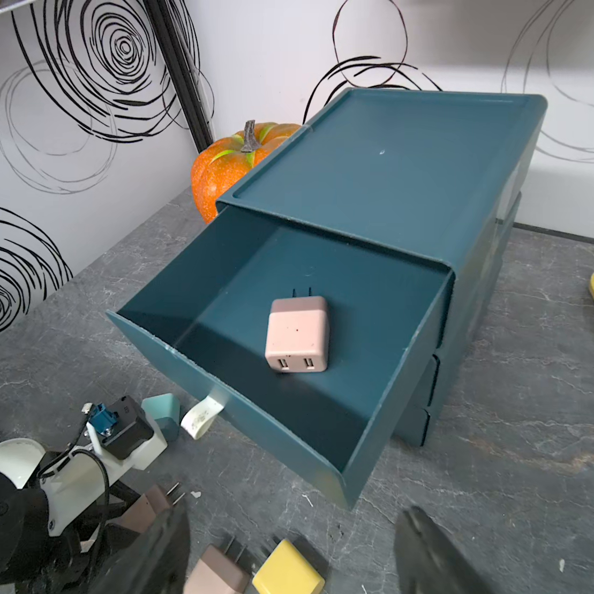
[request] If the end effector wanted to touch the yellow plug near column 288, row 583, how should it shift along each of its own axes?
[reply] 0.1 inches left / 8.4 inches down / 4.1 inches forward
[request] Is the gripper lined up with the dusty pink plug near column 299, row 322 to within 2 inches? Write 1 for yes and 0 for no.
[reply] 1
[request] Would the hand remain short of the dusty pink plug near column 299, row 322 following a 3 inches forward move along its axis? Write 1 for yes and 0 for no.
[reply] 1
